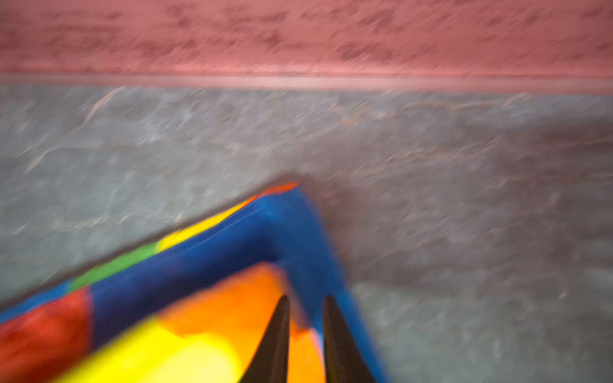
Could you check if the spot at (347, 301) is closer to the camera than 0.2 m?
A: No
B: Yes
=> B
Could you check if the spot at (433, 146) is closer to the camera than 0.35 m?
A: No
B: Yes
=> B
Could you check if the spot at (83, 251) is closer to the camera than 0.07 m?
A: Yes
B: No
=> B
